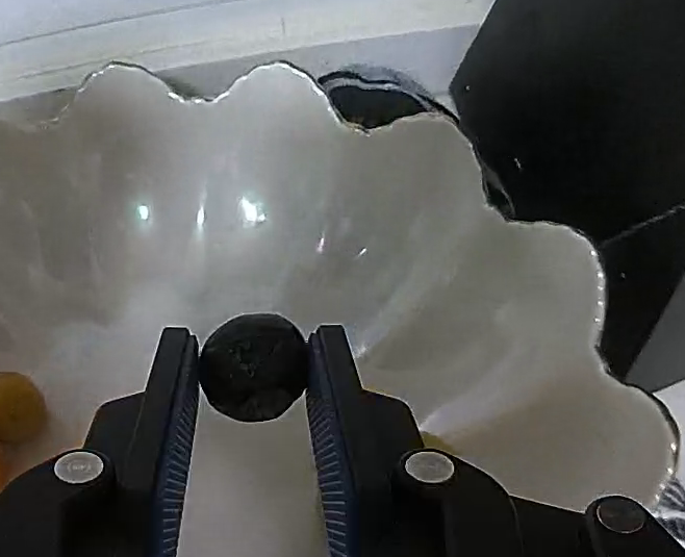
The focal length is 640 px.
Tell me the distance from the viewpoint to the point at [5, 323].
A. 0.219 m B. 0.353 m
A.

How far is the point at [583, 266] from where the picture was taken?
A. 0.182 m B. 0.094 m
A.

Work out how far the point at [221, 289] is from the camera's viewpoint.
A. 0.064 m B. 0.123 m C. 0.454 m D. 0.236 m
D.

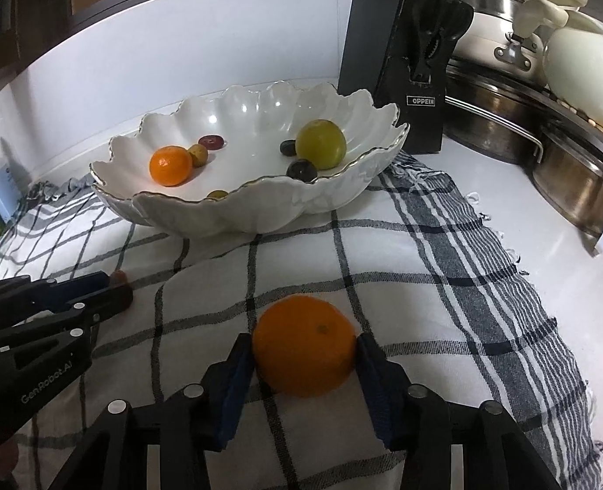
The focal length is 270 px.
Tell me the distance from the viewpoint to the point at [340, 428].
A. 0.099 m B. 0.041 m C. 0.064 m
A.

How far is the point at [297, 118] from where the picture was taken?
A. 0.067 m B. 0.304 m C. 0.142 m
B.

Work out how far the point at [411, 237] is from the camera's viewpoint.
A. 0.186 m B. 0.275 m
A.

